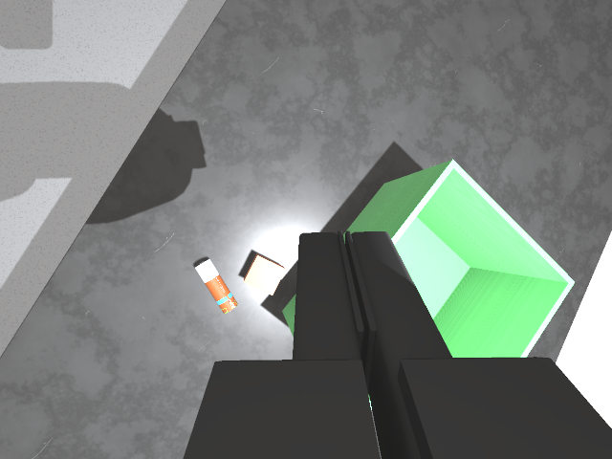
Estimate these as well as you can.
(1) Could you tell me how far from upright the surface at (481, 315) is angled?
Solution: ~0°
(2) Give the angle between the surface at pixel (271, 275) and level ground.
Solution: ~0°
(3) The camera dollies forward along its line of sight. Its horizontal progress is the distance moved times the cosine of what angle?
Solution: ~79°
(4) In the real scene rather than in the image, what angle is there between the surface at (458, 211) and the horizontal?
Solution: ~90°
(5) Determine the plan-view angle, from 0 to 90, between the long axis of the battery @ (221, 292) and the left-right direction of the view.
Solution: ~59°
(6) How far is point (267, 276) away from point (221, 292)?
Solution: ~6.1 cm
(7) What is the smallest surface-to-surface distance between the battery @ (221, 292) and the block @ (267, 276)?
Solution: ~2.3 cm
